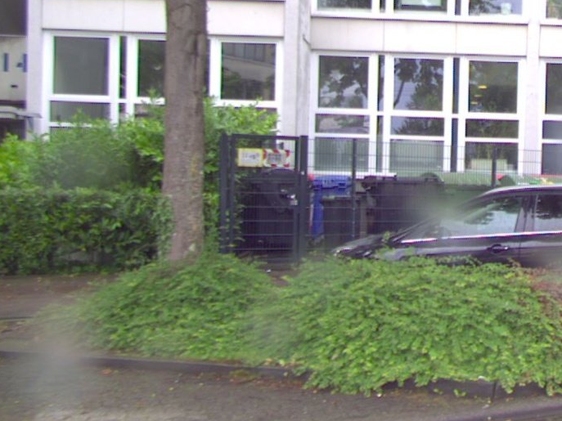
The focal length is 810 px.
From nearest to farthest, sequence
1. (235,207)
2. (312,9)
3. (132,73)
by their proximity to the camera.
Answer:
(235,207), (312,9), (132,73)

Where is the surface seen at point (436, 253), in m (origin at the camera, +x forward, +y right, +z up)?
(8.06, 1.55, -0.41)

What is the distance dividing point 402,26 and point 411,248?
43.6 feet

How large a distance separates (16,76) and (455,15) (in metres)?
10.0

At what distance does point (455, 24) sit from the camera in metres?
18.8

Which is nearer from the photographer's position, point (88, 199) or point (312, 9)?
point (88, 199)

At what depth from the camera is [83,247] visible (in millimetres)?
11617

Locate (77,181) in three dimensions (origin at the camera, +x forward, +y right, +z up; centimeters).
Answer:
(1263, -282, 42)

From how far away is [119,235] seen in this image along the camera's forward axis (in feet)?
38.5

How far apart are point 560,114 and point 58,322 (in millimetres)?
14159

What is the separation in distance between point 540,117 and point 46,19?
36.6 feet

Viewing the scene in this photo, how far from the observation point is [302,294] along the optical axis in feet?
22.1

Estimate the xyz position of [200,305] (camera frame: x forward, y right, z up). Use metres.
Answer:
(7.26, -0.64, -0.77)

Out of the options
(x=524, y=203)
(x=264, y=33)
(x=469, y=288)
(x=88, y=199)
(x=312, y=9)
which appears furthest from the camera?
(x=312, y=9)

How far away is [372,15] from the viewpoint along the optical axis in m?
19.2

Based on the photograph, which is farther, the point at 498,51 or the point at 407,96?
the point at 407,96

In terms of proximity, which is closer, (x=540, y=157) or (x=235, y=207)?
(x=235, y=207)

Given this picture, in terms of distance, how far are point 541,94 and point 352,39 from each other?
4680mm

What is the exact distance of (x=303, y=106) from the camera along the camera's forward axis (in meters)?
18.8

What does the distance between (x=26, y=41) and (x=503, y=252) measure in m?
13.9

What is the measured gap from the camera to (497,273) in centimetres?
645

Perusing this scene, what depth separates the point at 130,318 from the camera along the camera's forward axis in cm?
736

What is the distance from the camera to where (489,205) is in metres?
9.30
